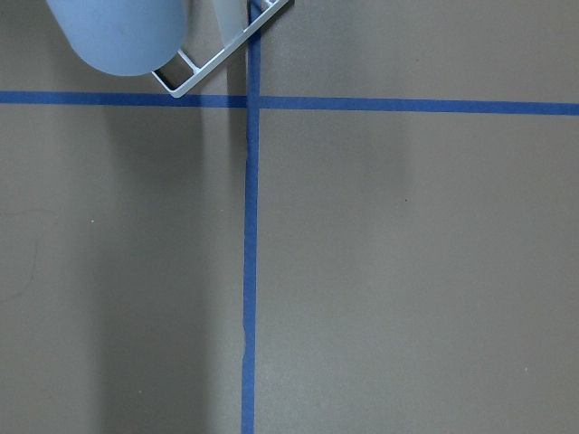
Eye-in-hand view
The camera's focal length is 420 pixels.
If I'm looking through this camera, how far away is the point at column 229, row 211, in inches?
13.3 inches.
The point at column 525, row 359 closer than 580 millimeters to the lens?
Yes.
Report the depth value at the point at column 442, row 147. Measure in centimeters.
34.7 centimeters.
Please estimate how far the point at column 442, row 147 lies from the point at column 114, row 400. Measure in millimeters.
338 millimeters.
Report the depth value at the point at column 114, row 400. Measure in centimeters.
33.5 centimeters.
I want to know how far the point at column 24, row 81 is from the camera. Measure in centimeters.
33.1 centimeters.
